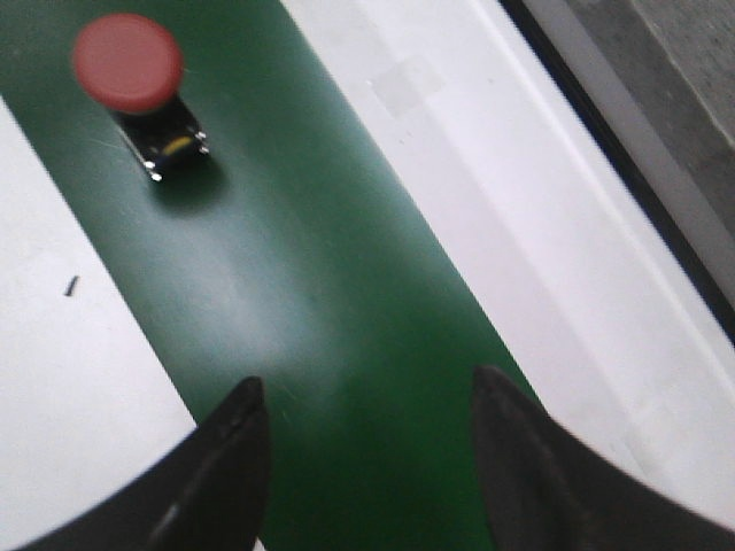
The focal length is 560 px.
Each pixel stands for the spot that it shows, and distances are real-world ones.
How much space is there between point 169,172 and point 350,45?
181mm

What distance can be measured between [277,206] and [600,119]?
25.9cm

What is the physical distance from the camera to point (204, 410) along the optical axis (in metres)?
0.259

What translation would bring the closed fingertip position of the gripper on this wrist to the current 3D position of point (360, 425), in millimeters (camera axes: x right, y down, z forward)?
(-5, 46, 154)

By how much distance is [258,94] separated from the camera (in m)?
0.295

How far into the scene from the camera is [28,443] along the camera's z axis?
30.5 centimetres

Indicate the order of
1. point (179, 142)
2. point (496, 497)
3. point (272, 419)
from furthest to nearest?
point (272, 419) → point (179, 142) → point (496, 497)

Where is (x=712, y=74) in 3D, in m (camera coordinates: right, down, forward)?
(0.196, -0.106, 0.320)

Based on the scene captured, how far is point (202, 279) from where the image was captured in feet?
0.885

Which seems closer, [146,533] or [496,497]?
[146,533]

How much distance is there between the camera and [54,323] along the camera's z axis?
32.0 centimetres

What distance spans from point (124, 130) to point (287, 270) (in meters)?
0.098

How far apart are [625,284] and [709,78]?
13.9 cm

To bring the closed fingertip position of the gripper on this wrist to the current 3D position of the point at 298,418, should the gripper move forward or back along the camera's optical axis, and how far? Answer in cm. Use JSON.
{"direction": "forward", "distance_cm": 14.9}

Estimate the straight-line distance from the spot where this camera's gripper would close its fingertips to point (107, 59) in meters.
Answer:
0.140

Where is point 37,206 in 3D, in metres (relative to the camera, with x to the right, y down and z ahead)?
(-0.190, -0.033, 0.332)

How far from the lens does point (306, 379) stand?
0.885 ft

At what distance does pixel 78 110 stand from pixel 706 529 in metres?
0.294

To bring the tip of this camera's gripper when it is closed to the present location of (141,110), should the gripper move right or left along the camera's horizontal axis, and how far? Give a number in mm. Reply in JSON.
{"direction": "left", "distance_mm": 74}

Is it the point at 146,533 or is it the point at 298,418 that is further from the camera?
the point at 298,418

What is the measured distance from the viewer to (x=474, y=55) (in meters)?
0.407

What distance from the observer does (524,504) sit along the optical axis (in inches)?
3.38

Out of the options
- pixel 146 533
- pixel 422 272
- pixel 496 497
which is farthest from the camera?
pixel 422 272

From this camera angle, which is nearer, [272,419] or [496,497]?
[496,497]

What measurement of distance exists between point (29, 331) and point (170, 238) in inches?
4.55

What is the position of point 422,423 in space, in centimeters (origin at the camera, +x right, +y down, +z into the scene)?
(2.8, 7.8, 27.6)

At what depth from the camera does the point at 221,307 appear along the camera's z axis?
26.9 centimetres
